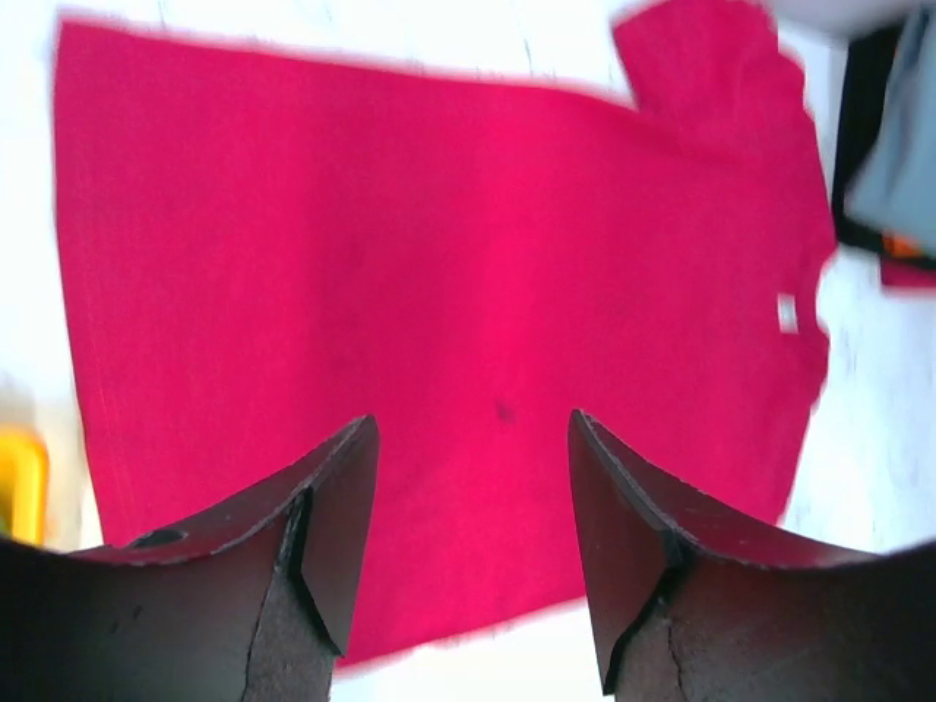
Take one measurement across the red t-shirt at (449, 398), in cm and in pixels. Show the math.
True size ≈ 43.1 cm
Edge pixels: (440, 75), (457, 635)
Size in pixels = √((457 − 440)² + (635 − 75)²) = 560 px
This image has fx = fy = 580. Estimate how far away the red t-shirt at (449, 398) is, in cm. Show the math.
Distance = focal length × true size ÷ size in pixels = 580 × 43.1 ÷ 560 = 44.6 cm
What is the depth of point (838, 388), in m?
0.60
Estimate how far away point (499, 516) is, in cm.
45.5
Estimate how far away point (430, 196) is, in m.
0.43
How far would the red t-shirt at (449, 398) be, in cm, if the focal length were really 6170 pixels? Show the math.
Distance = focal length × true size ÷ size in pixels = 6170 × 43.1 ÷ 560 = 474.9 cm
